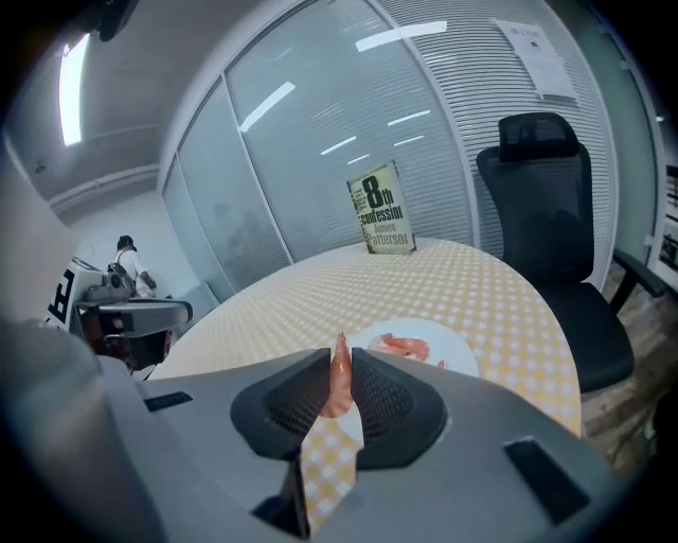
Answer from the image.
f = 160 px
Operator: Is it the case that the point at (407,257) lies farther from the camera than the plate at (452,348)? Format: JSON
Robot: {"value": true}
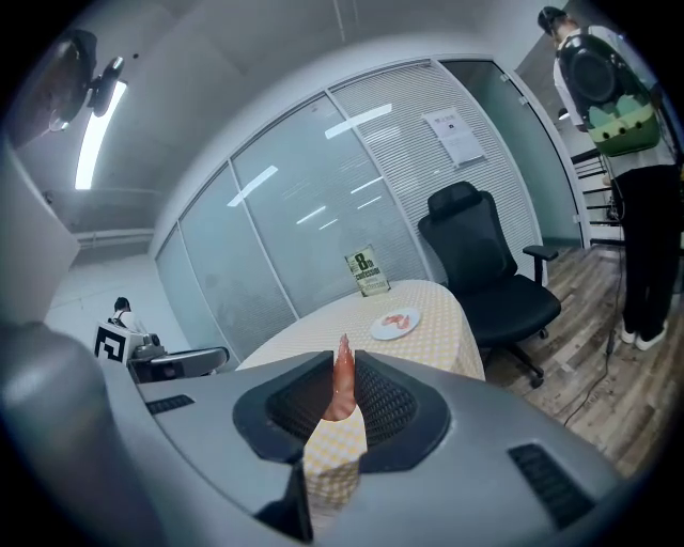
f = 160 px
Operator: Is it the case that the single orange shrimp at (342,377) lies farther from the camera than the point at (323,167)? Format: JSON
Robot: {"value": false}
